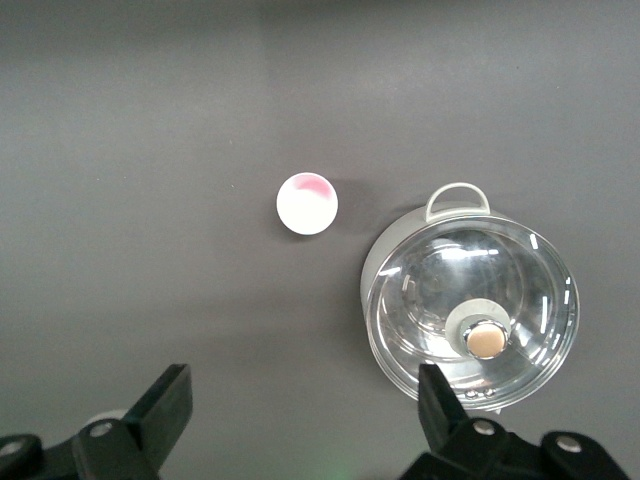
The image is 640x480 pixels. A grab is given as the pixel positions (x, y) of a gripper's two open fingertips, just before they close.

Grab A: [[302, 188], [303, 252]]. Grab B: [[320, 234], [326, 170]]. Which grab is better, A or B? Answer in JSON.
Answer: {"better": "B", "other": "slips"}

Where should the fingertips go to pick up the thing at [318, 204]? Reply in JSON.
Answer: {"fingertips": [[286, 176], [331, 226]]}

